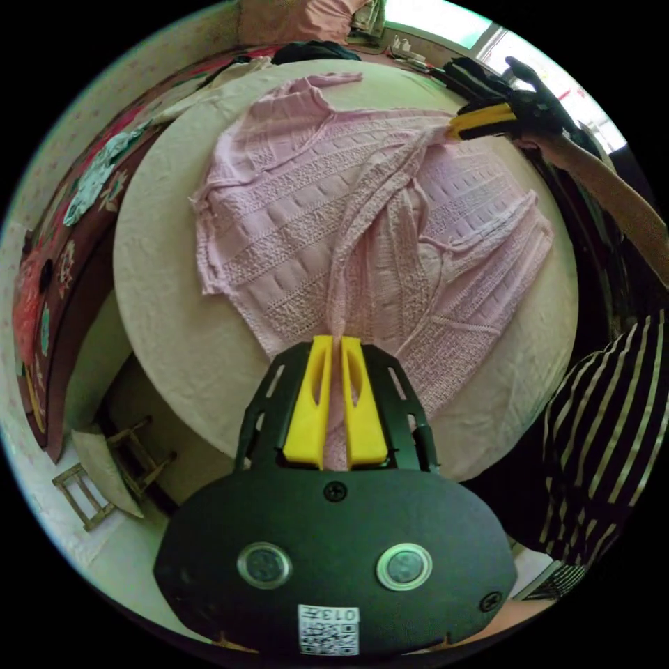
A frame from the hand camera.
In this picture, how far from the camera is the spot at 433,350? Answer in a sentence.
I'd say 19 centimeters.
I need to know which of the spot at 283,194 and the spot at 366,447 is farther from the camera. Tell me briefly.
Farther: the spot at 283,194
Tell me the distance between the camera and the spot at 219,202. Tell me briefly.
Close to 15 centimeters.
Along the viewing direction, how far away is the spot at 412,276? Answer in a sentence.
It's about 18 centimeters away.
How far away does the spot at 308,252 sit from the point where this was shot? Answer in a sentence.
Its depth is about 18 centimeters.
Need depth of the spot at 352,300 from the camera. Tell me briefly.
Roughly 18 centimeters.
